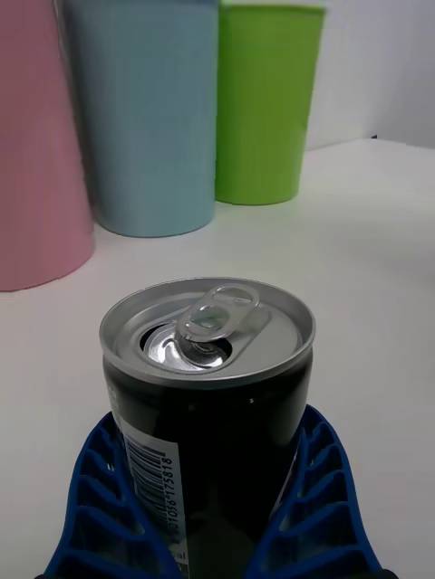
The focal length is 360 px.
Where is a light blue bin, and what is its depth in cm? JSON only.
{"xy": [145, 91], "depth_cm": 32.4}
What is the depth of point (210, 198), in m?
0.436
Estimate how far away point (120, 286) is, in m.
0.328
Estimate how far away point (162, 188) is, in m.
0.380
